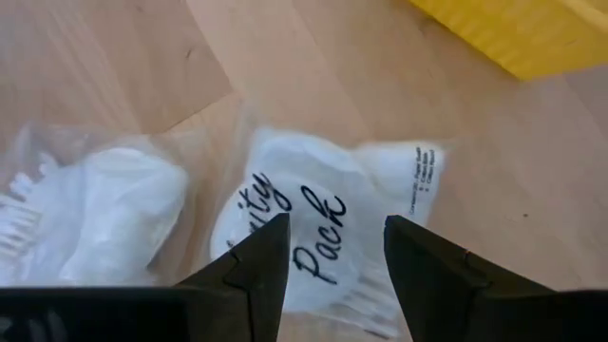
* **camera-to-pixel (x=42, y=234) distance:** 14.6 cm
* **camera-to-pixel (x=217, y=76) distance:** 16.1 cm
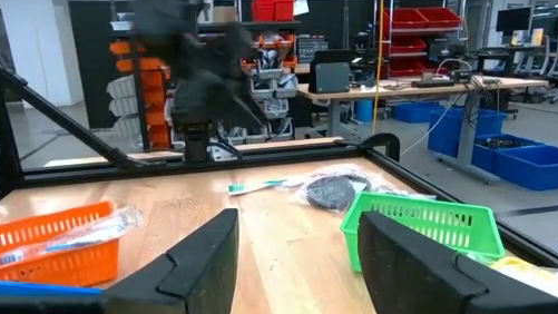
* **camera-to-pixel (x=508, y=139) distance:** 321.5 cm
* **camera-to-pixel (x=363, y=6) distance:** 427.5 cm
